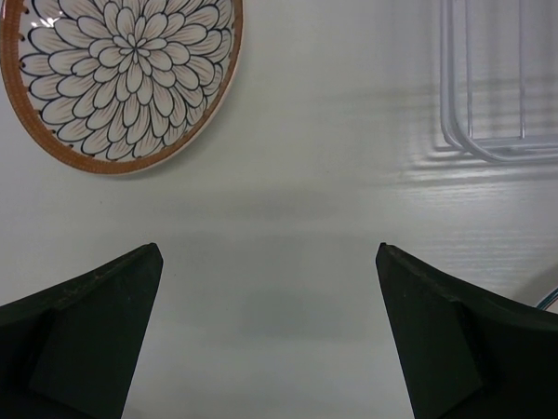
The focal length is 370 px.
Q: What distance separates the spot at pixel (x=39, y=41) from the camera in centimetres?
A: 29.4 cm
Q: dist the spot at pixel (x=39, y=41) to the spot at pixel (x=511, y=411) in centimetres?
A: 37.1 cm
Q: What's the depth of the spot at pixel (x=137, y=77) in this frame in centimetres?
A: 28.8 cm
Q: How far are the spot at pixel (x=137, y=77) and the spot at pixel (x=132, y=387) from each other in centimetres?
A: 25.7 cm
Q: Where along the depth axis is the spot at pixel (x=132, y=387), counting from the camera in centimetres?
A: 30.9 cm
Q: How much farther from the viewer is the spot at pixel (x=125, y=77) than the spot at pixel (x=511, y=411) in centimetres?
A: 22.4 cm
